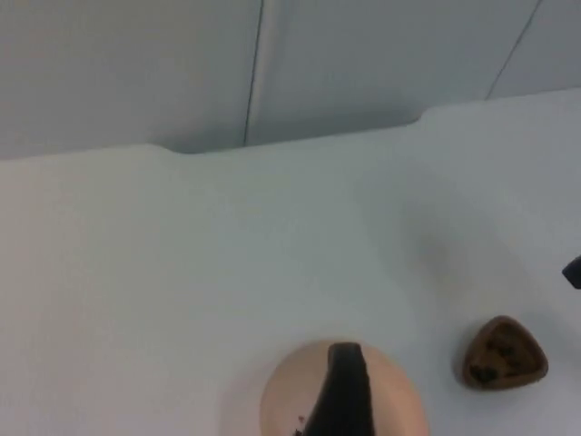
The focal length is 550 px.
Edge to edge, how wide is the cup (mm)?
85
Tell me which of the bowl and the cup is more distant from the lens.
cup
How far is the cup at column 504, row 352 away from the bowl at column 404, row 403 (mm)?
168
